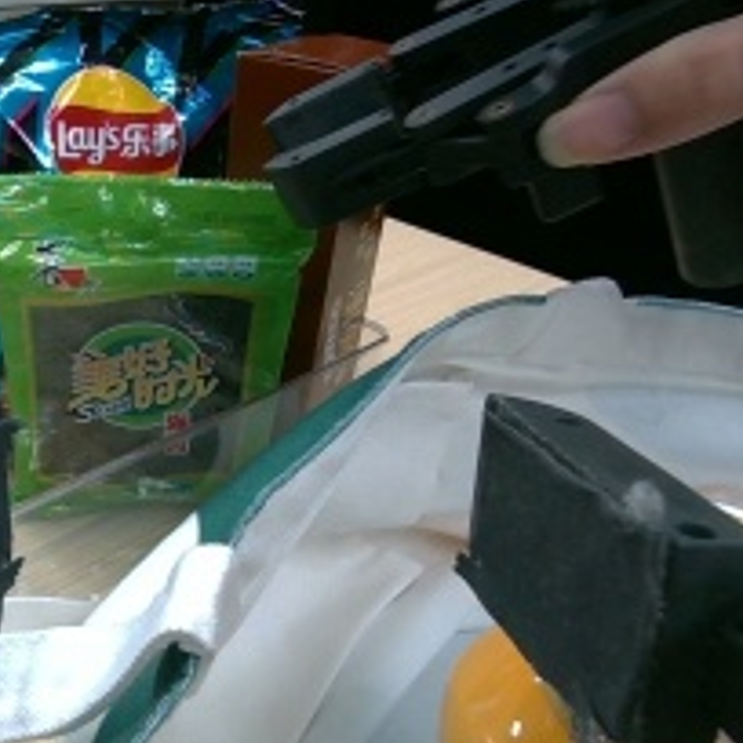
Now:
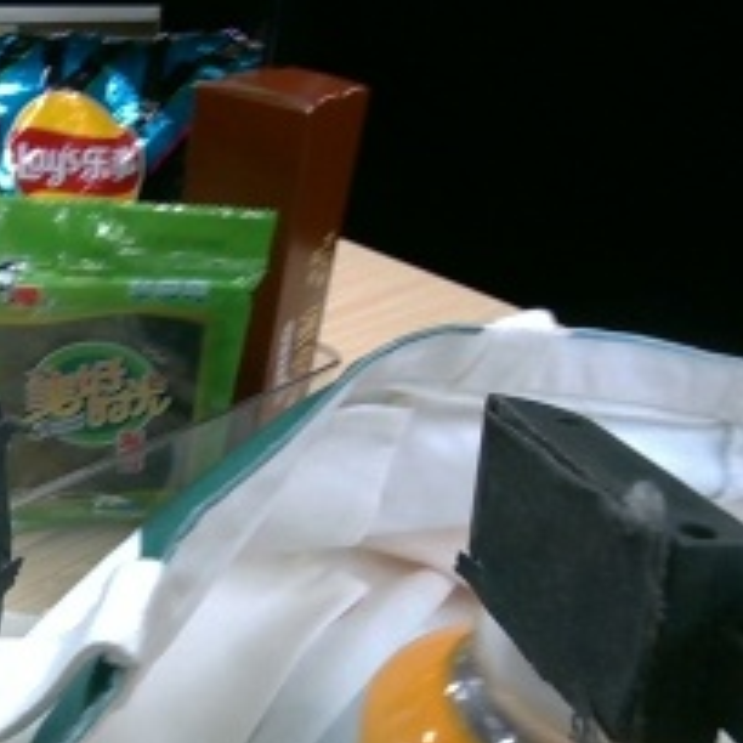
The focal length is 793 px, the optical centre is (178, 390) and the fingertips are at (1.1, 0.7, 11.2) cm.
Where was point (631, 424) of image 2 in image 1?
[700, 395]
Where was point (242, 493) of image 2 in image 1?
[308, 473]
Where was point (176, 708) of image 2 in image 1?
[236, 694]
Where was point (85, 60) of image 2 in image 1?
[122, 34]
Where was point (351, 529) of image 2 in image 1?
[407, 509]
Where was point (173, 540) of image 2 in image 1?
[241, 523]
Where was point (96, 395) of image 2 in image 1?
[142, 377]
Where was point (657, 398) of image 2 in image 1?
[728, 369]
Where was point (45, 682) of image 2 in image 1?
[114, 672]
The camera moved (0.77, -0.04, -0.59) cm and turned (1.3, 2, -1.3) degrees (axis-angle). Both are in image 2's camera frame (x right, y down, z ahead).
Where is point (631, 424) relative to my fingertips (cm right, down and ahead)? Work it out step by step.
In image 1: (700, 395)
Lens distortion: small
Corrected for the turn = (700, 395) rotated by (-1.3, -2, 1.3) degrees = (661, 424)
Shift in x = 661 − 631 = 30 px
Pixels from centre = 661 − 178 = 483 px
Depth = (focal length × move right − pixels from centre × move ahead) ÷ shift = (793 × 0.77 − 483 × (-0.59)) ÷ 30 = (610.61 − (-284.97)) ÷ 30 = 895.58 ÷ 30 = 29.9 cm
Right of the camera = (x − centre x) × depth ÷ focal length = (631 − 178) × 29.9 ÷ 793 = 17.1 cm
Down from the camera = (y − centre y) × depth ÷ focal length = (424 − 390) × 29.9 ÷ 793 = 1.3 cm
Offset = (right, down, depth) − fingertips = (17.1, 1.3, 29.9) − (1.1, 0.7, 11.2) = (16.0, 0.6, 18.7) cm
Between the fingers? no
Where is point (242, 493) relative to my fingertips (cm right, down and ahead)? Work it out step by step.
In image 1: (308, 473)
Lens distortion: small
Corrected for the turn = (308, 473) rotated by (-1.3, -2, 1.3) degrees = (278, 493)
Shift in x = 278 − 242 = 36 px
Pixels from centre = 278 − 178 = 100 px
Depth = (focal length × move right − pixels from centre × move ahead) ÷ shift = (793 × 0.77 − 100 × (-0.59)) ÷ 36 = (610.61 − (-59)) ÷ 36 = 669.61 ÷ 36 = 18.6 cm
Right of the camera = (x − centre x) × depth ÷ focal length = (242 − 178) × 18.6 ÷ 793 = 1.5 cm
Down from the camera = (y − centre y) × depth ÷ focal length = (493 − 390) × 18.6 ÷ 793 = 2.4 cm
Offset = (right, down, depth) − fingertips = (1.5, 2.4, 18.6) − (1.1, 0.7, 11.2) = (0.4, 1.7, 7.4) cm
Between the fingers? no
